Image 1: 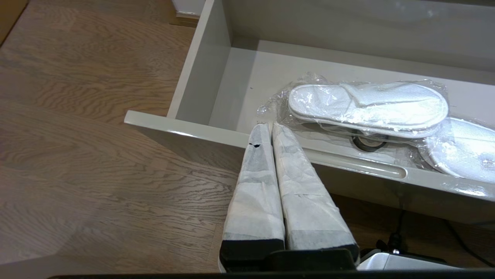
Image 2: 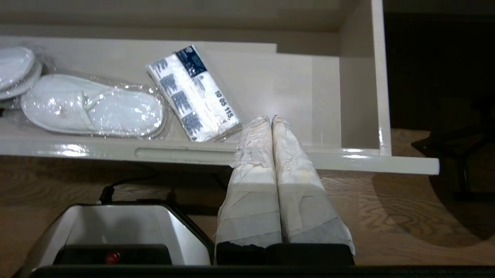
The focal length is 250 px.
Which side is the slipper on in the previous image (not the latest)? Right.
